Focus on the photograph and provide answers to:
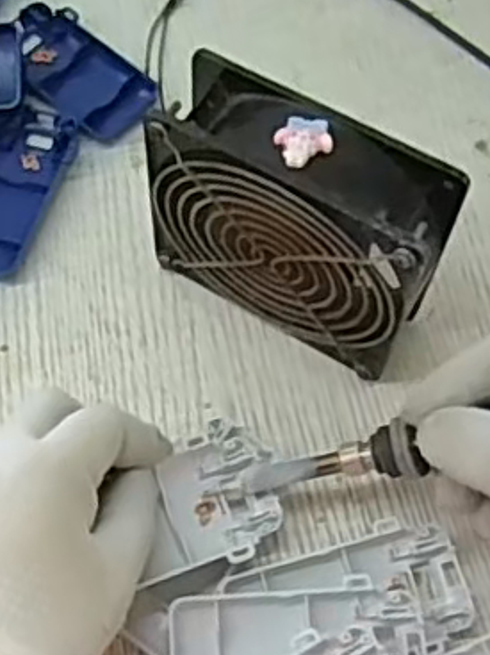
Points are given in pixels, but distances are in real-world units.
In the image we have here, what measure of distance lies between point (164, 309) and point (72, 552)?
0.503 feet

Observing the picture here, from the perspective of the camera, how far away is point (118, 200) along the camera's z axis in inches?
19.27

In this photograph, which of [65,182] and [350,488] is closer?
[350,488]

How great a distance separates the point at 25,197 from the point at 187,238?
0.096m

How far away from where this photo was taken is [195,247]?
17.11 inches

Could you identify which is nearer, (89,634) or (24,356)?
(89,634)

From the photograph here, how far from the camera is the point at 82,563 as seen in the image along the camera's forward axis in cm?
34.3

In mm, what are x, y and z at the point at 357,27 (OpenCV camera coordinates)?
(61, -164, 537)

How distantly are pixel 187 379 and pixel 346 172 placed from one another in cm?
13.6

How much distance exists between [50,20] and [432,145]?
21.5 cm

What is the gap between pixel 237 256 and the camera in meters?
0.421

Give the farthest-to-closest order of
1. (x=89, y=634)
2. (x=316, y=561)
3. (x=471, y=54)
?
(x=471, y=54) → (x=316, y=561) → (x=89, y=634)

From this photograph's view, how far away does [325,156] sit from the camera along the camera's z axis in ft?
1.192

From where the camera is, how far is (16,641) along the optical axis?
32.4 cm

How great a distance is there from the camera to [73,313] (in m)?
0.466

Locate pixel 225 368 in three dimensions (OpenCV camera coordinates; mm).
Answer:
(-9, 18, 456)

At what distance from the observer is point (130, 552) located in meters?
0.366

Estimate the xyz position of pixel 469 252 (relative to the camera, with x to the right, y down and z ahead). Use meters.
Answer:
(0.107, -0.037, 0.482)

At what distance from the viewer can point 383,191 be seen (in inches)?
14.39

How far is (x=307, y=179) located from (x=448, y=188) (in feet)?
0.174

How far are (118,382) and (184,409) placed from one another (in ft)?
0.107

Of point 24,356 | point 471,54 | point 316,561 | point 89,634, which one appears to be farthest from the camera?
point 471,54

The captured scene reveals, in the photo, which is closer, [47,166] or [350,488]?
[350,488]
